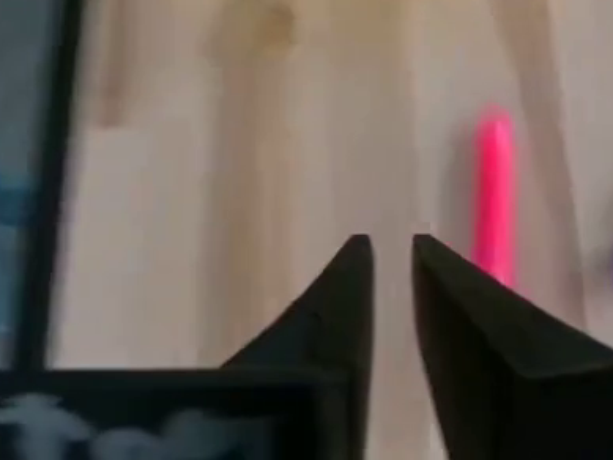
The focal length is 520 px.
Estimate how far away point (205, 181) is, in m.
0.193
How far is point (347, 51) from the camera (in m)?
0.189
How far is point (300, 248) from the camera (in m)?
0.177
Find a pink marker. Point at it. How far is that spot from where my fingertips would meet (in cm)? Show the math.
Where the fingertips would meet: pixel (400, 262), depth ≈ 10.9 cm
Pink marker: pixel (497, 145), depth ≈ 16.4 cm
Forward = object depth - fingertip depth = 16.4 - 10.9 = 5.5 cm
Right of the fingertips ≈ 3.6 cm
Down from the fingertips ≈ -2.8 cm
Straight-line distance = sqrt(forward^2 + right^2 + down^2) = sqrt(5.5^2 + 3.6^2 + (-2.8)^2) = 7.1 cm
